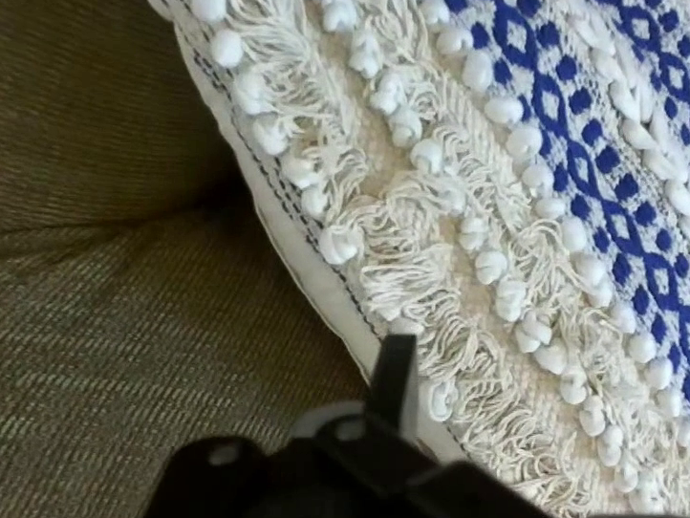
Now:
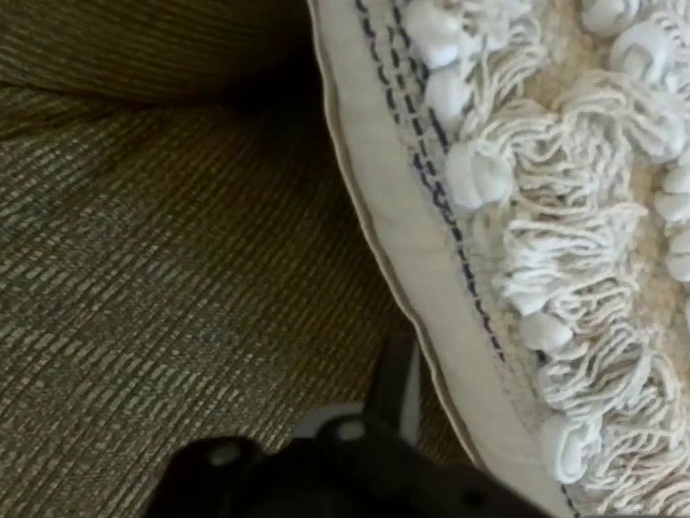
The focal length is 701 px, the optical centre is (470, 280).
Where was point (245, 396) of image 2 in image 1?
[235, 402]
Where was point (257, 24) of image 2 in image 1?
[209, 153]
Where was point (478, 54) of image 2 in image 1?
[327, 176]
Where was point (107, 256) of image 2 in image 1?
[133, 325]
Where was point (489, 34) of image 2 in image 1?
[329, 166]
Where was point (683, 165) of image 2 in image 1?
[467, 216]
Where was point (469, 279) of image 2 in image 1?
[356, 304]
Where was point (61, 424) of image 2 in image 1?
[120, 434]
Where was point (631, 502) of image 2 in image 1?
[484, 428]
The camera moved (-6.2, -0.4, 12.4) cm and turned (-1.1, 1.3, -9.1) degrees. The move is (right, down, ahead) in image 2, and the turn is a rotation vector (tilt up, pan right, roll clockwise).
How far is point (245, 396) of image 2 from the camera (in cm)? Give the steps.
Same point in image 1: (235, 402)
Lens distortion: small
Without the rotation = (235, 402) rotated by (1.1, -1.3, 9.1) degrees = (202, 349)
Disparity in y = 349 - 396 = -47 px
Pixels from centre = 349 - 280 = 69 px
Depth = (focal length * move down - pixels from centre * move ahead) / disparity = (701 * (-0.4) - 69 * 12.4) / (-47) = (-280.4 - 855.6) / (-47) = -1136 / (-47) = 24.2 cm
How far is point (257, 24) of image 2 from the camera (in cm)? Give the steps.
Same point in image 1: (209, 153)
Lens distortion: small
Without the rotation = (209, 153) rotated by (1.1, -1.3, 9.1) degrees = (214, 96)
Disparity in y = 96 - 24 = 72 px
Pixels from centre = 96 - 280 = -184 px
Depth = (focal length * move down - pixels from centre * move ahead) / disparity = (701 * (-0.4) - (-184) * 12.4) / 72 = (-280.4 - (-2281.6)) / 72 = 2001.2 / 72 = 27.8 cm
